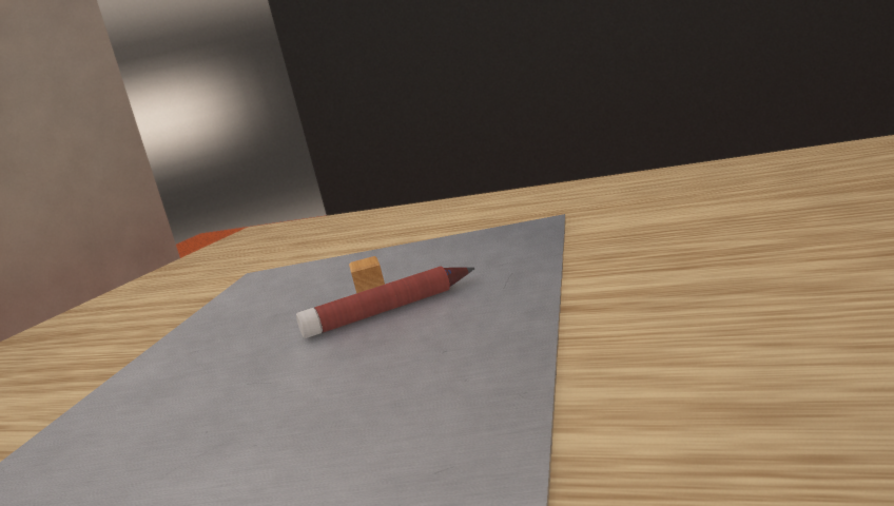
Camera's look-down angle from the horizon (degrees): 14
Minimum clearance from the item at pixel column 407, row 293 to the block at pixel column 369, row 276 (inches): 1
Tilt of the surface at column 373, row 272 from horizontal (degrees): 89
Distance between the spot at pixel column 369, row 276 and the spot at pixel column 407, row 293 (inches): 2
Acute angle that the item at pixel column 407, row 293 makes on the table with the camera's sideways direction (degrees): 21
